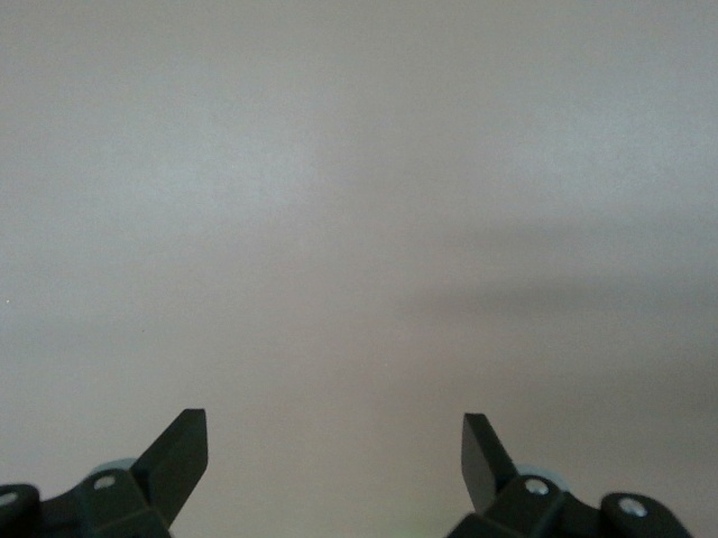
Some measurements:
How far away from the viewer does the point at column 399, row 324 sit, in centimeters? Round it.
61 cm.
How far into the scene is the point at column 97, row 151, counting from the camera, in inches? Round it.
23 in.
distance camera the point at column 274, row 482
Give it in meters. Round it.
0.65 m.
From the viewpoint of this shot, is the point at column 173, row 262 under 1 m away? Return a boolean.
True
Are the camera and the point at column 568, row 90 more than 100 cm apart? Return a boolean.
False
